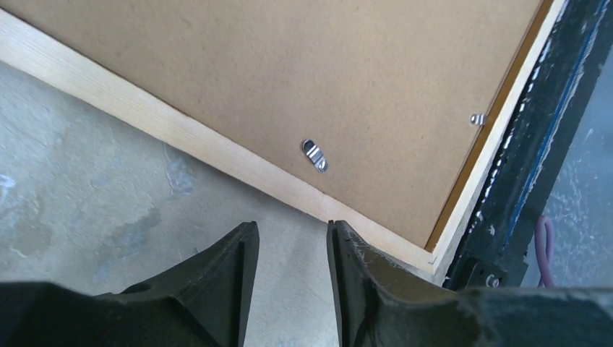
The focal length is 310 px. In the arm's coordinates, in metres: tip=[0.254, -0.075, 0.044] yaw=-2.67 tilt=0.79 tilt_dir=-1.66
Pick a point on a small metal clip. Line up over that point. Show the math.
Small metal clip: at (311, 150)
Where the gripper would land: (268, 210)
Error right in the image ≈ 0.022 m
Error up in the image ≈ 0.035 m
Image right, in the arm's axes = (cos(yaw), sin(yaw)) = (cos(-2.67), sin(-2.67)) = (-0.891, -0.454)
Image up, in the arm's axes = (-sin(yaw), cos(yaw)) = (0.454, -0.891)
Move = error right · image right + error up · image up = 0.022 · (-0.891, -0.454) + 0.035 · (0.454, -0.891) = (-0.004, -0.041) m
Target = tip + move = (0.254, -0.075) + (-0.004, -0.041) = (0.250, -0.116) m
Distance to move = √((-0.004)² + (-0.041)²) = 0.041 m
Lined up before the move (within 0.02 m)? 0.041 ≥ 0.02, so no
